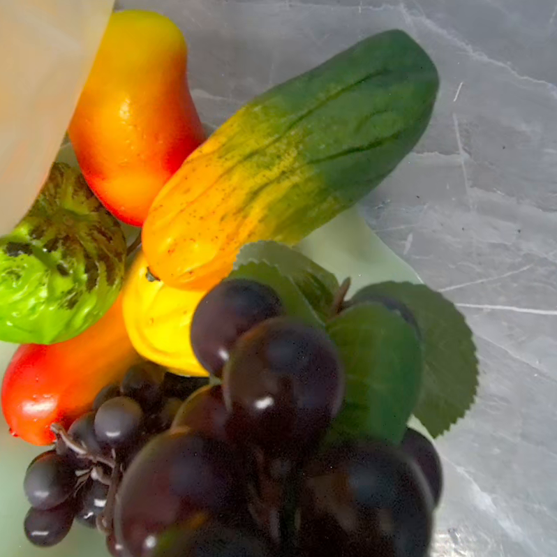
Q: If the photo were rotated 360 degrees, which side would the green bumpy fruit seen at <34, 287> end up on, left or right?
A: left
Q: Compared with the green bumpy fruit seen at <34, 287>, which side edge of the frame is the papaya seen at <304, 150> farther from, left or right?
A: left
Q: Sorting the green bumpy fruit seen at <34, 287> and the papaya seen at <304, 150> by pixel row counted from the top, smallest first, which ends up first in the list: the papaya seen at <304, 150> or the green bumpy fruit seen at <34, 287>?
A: the papaya
